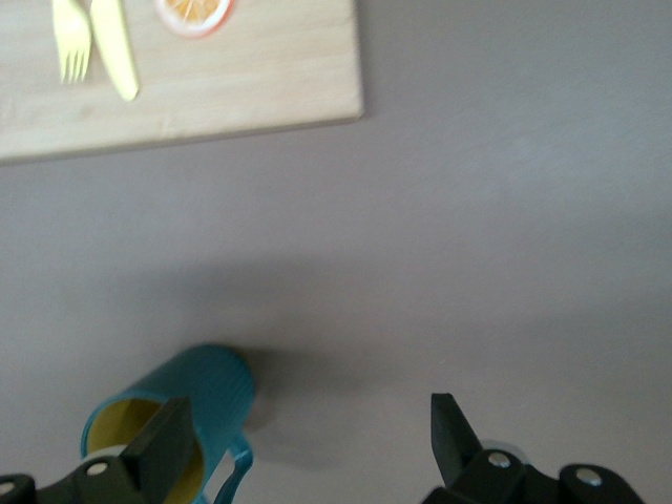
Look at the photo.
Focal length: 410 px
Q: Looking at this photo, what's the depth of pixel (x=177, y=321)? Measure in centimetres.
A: 32.9 cm
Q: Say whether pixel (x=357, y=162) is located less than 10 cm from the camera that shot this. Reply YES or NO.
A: NO
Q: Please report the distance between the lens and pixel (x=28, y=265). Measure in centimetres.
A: 33.9 cm
